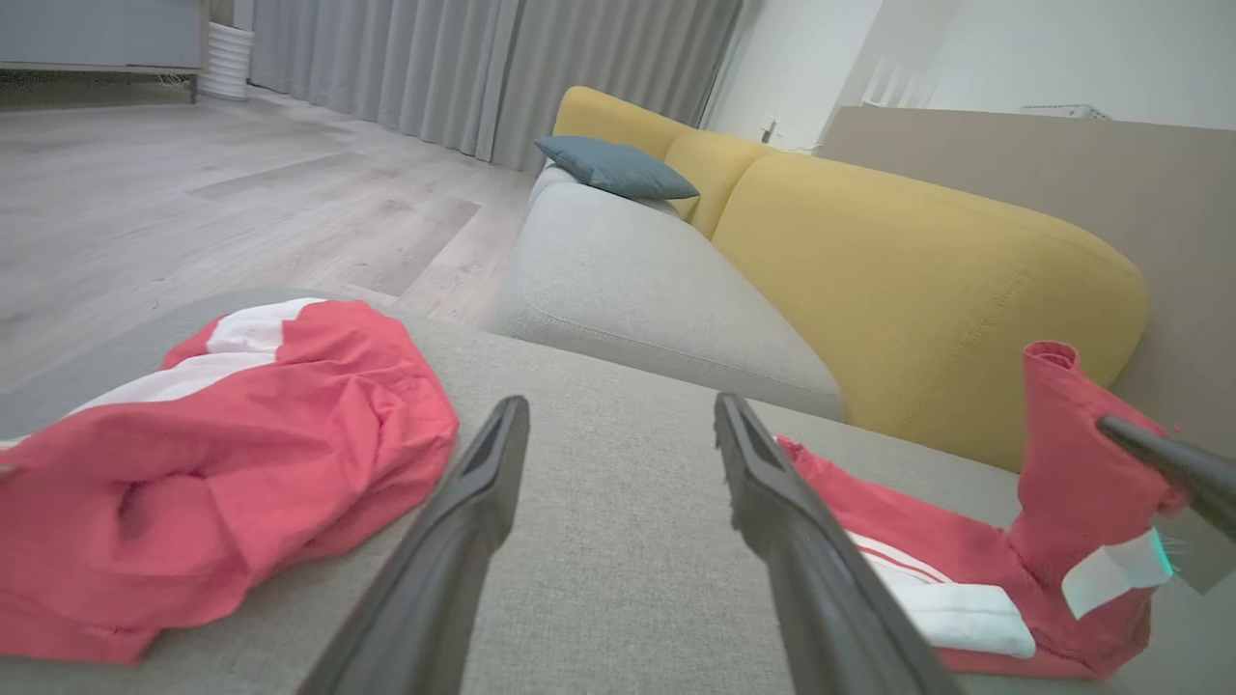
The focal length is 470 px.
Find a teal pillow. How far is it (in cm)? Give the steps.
Location: (620, 170)
Endpoints: (535, 142), (698, 194)
Size in pixels = √((698 − 535)² + (194 − 142)²) = 171 px
Real size ≈ 64.6 cm
Depth = focal length × real size ÷ size in pixels = 470 × 64.6 ÷ 171 = 177.6 cm
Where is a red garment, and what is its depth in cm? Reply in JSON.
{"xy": [229, 469], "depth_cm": 18.2}
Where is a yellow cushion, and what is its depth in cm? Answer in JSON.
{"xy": [920, 276], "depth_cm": 72.6}
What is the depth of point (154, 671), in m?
0.153
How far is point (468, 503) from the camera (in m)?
0.075
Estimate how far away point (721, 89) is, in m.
3.107
